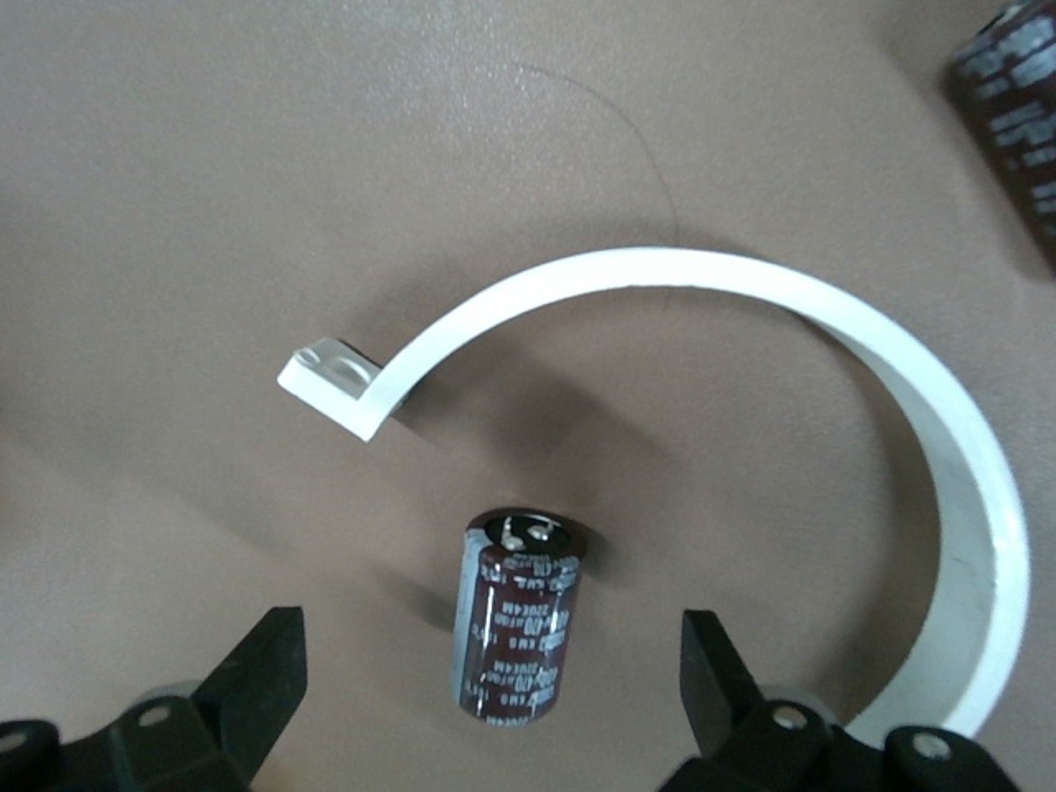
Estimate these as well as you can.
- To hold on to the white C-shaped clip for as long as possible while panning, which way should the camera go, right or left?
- right
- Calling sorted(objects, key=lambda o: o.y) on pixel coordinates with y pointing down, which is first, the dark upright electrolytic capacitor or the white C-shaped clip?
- the white C-shaped clip
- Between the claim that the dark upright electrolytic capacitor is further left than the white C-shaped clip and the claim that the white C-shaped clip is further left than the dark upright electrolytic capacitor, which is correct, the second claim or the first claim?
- the first claim
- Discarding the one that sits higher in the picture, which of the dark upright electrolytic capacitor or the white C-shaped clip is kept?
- the dark upright electrolytic capacitor
